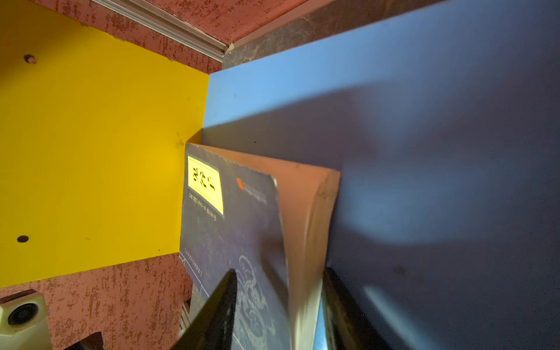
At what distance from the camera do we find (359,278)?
88mm

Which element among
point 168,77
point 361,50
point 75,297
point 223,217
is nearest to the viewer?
point 361,50

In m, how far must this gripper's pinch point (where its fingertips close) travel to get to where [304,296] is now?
0.015

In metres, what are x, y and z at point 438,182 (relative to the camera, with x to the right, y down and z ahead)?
(0.056, 0.004, 0.068)

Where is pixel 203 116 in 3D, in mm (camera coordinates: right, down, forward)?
(-86, -58, 231)

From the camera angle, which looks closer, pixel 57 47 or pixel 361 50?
pixel 361 50

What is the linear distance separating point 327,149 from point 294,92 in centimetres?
4.3

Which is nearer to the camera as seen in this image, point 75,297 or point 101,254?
point 101,254

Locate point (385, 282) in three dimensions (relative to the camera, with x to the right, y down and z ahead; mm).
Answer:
(44, 43, 80)

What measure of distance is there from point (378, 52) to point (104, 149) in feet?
0.735

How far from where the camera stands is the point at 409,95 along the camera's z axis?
0.249 feet

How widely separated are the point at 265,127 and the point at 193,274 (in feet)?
0.530

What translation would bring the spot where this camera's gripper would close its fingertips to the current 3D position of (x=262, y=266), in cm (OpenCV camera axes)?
(-0.7, -0.3, 0.9)

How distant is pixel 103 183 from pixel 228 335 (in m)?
0.180

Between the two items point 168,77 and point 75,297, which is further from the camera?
point 75,297

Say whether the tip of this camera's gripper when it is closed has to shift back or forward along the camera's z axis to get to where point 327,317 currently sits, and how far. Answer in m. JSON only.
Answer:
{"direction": "back", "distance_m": 0.020}

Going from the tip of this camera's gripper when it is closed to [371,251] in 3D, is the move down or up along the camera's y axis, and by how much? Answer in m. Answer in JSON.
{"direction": "up", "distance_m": 0.018}

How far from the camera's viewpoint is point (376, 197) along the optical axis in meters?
0.084

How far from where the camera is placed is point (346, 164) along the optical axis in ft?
0.309

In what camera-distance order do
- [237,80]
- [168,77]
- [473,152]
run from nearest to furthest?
[473,152], [237,80], [168,77]

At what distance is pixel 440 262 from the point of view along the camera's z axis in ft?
0.220

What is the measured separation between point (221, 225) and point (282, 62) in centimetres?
11.6

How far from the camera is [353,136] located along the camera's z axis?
92 millimetres

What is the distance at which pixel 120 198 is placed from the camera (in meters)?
0.194

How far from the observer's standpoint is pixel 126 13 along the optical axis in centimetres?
42.1

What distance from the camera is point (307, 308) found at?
92mm

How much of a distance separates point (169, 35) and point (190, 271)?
0.515 metres
